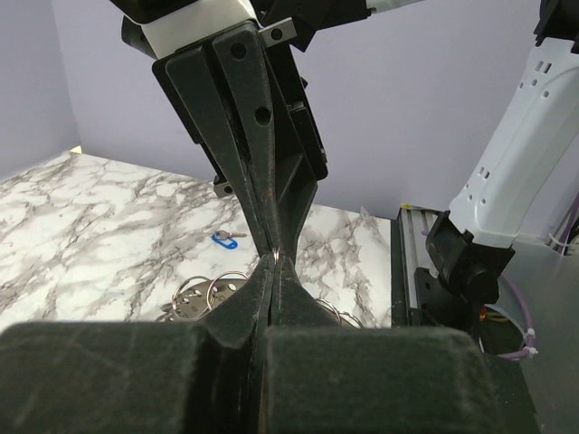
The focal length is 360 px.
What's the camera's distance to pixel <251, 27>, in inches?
6.3 inches
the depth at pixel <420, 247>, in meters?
0.623 meters
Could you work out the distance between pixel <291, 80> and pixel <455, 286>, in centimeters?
31.3 centimeters
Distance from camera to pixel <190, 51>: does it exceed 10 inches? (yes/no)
no
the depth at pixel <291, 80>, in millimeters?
205 millimeters
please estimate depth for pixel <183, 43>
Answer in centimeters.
16.6 centimeters
